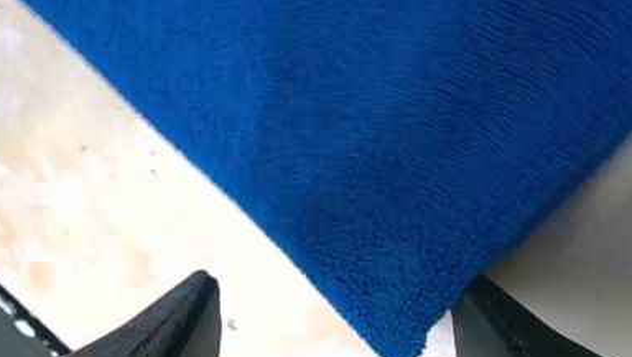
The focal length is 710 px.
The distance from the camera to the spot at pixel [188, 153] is 17.4 cm.
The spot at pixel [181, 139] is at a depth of 17.3 cm.
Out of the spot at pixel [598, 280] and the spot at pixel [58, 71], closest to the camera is the spot at pixel [598, 280].
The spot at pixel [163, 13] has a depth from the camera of 16.2 cm.
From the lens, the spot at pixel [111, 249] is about 23.9 cm away.
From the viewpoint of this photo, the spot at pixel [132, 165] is 21.1 cm away.
